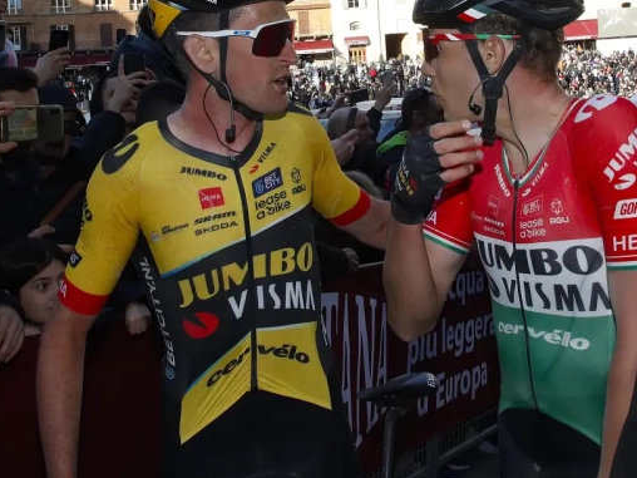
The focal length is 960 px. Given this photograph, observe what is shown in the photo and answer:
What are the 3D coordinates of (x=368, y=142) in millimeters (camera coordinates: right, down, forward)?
(370, -721, 7136)

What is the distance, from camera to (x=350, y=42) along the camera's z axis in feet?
240

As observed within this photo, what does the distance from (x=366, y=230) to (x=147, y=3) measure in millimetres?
985

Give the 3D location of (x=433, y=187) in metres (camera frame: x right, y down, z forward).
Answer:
(0.28, -0.12, 2.31)

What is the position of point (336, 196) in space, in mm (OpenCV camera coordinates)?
(57, -133, 2977)

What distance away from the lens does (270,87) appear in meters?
2.65

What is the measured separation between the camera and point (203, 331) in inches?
102

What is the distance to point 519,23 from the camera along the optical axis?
2.42m

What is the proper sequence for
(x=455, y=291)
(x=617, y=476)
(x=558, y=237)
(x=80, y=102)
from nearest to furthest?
(x=617, y=476)
(x=558, y=237)
(x=455, y=291)
(x=80, y=102)

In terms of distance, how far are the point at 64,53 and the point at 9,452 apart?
2.79 metres

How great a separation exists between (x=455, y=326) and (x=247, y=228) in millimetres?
3206

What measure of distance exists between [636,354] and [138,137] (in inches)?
56.3

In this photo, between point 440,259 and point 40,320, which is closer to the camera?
point 440,259

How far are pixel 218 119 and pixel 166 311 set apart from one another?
55 cm

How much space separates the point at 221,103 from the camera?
8.78 feet

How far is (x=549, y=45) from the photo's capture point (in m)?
2.46

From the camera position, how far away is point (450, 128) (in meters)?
2.26

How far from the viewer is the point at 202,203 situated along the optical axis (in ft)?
8.48

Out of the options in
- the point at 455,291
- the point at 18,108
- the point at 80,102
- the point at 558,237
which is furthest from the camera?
the point at 80,102

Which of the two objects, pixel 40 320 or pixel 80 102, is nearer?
pixel 40 320

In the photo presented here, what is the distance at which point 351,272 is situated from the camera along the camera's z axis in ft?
14.6

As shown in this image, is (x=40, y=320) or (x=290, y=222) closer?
(x=290, y=222)

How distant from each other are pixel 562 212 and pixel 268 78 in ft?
2.88
